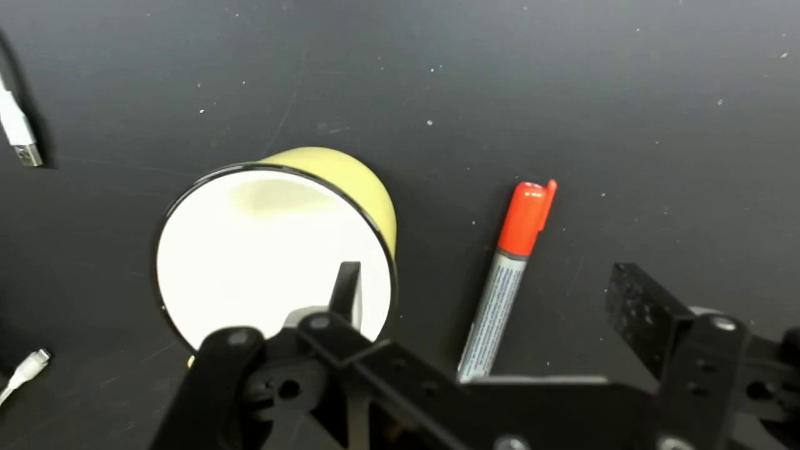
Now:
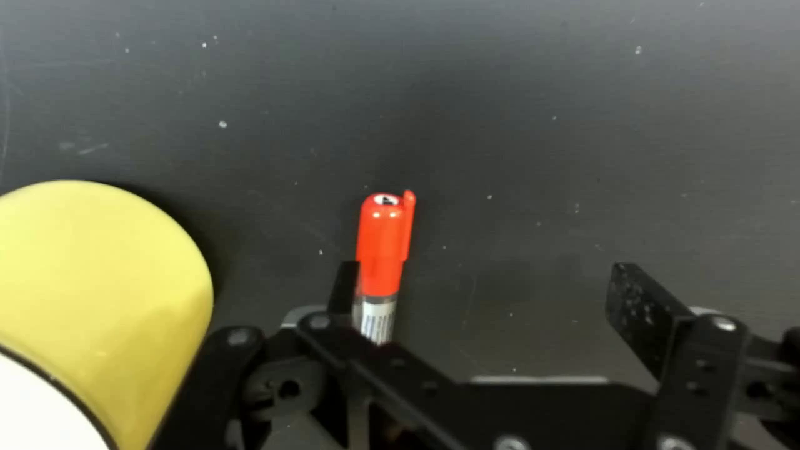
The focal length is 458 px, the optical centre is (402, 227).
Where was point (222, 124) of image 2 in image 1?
[429, 122]
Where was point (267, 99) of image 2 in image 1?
[463, 109]
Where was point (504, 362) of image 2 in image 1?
[594, 332]
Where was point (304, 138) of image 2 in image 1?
[482, 137]
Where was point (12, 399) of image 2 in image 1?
[352, 250]
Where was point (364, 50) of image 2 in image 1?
[535, 83]
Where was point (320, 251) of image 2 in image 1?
[473, 222]
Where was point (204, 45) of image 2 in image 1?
[432, 70]
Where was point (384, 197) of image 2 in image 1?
[531, 185]
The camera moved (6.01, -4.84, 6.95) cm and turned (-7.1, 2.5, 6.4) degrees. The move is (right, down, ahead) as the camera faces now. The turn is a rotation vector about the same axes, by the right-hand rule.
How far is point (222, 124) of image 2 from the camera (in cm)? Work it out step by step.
In image 1: (429, 122)
Lens distortion: small
With the camera's turn undone = (429, 122) rotated by (7.1, -2.5, -6.4) degrees = (394, 59)
Disparity in x = 394 - 222 = 172 px
Pixels from centre = 394 - 402 = -8 px
Depth = (focal length * move right - pixels from centre * move ahead) / disparity = (458 * 6.01 - (-8) * 6.95) / 172 = (2752.58 - (-55.6)) / 172 = 2808.18 / 172 = 16.3 cm
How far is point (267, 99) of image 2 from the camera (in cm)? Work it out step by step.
In image 1: (463, 109)
Lens distortion: small
With the camera's turn undone = (463, 109) rotated by (7.1, -2.5, -6.4) degrees = (428, 42)
Disparity in x = 428 - 267 = 161 px
Pixels from centre = 428 - 402 = 26 px
Depth = (focal length * move right - pixels from centre * move ahead) / disparity = (458 * 6.01 - 26 * 6.95) / 161 = (2752.58 - 180.7) / 161 = 2571.88 / 161 = 16.0 cm
